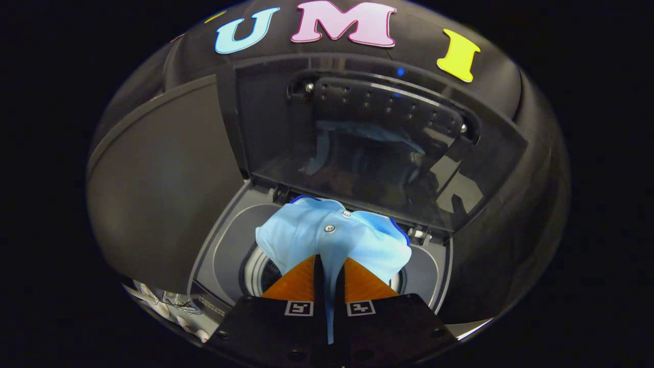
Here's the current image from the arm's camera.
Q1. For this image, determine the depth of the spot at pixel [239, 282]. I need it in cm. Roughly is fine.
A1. around 21 centimeters

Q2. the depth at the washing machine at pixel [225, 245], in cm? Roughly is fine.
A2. around 20 centimeters

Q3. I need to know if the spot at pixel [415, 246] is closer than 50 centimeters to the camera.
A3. yes

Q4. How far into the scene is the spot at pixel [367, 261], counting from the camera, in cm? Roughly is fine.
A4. around 12 centimeters

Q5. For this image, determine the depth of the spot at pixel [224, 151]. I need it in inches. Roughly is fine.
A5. around 10 inches

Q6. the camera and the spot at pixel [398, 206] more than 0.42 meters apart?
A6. no

